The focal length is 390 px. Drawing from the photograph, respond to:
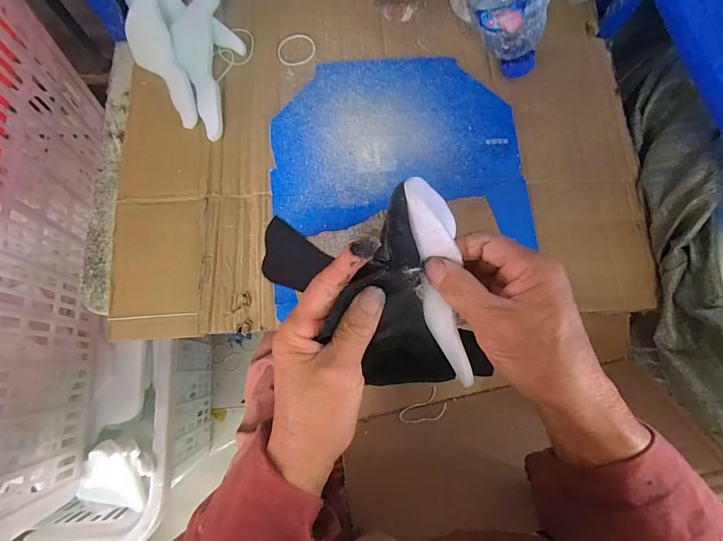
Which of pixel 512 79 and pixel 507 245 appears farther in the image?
pixel 512 79

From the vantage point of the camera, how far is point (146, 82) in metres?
0.489

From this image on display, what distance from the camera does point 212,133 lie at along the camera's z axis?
469mm

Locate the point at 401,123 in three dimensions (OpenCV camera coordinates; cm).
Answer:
(4.9, -18.0, 47.5)

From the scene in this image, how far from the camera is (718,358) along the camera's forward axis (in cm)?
39.6

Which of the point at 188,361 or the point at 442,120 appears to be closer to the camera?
the point at 442,120

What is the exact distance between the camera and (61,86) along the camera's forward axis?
561mm

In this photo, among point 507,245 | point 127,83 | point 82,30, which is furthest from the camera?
point 82,30

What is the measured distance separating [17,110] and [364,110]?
42.9 cm

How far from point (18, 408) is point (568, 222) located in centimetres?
70.8

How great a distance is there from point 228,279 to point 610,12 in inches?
22.86

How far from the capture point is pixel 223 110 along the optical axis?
1.577 feet

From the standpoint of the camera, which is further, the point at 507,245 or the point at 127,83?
the point at 127,83

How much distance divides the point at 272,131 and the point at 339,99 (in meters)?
0.092

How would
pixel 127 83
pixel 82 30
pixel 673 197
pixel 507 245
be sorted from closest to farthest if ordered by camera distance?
pixel 507 245 < pixel 673 197 < pixel 127 83 < pixel 82 30

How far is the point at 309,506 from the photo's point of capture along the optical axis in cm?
24.4

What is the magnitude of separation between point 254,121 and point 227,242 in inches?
6.29

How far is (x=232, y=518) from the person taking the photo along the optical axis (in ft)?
0.767

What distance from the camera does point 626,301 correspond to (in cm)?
43.6

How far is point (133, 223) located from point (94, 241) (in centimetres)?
4.7

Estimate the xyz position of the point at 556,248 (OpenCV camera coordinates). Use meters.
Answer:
(0.228, -0.026, 0.454)

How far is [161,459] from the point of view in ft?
2.049

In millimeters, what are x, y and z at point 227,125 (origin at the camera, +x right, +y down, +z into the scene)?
(-164, -179, 478)
